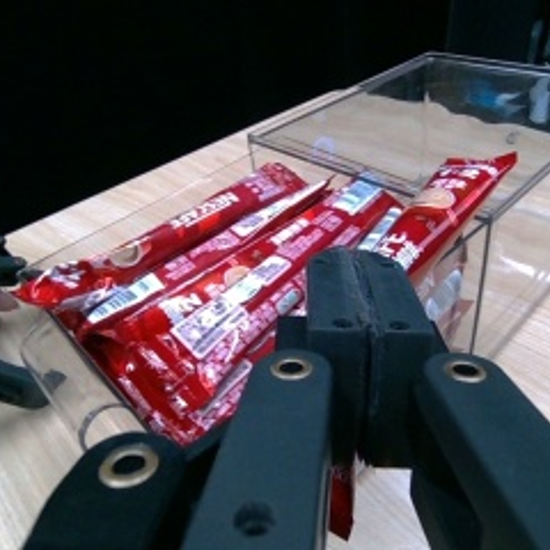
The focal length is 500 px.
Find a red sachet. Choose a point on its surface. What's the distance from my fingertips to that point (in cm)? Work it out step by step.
Where the fingertips would meet: at (347, 303), depth ≈ 11.2 cm
Red sachet: at (79, 280), depth ≈ 20.9 cm
Forward = object depth - fingertip depth = 20.9 - 11.2 = 9.7 cm
Right of the fingertips ≈ -10.5 cm
Down from the fingertips ≈ -0.4 cm
Distance = √(forward² + right² + down²) = √(9.7² + (-10.5)² + (-0.4)²) = 14.3 cm
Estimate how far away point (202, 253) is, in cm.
23.0
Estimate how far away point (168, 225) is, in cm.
23.1
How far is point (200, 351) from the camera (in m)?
0.17
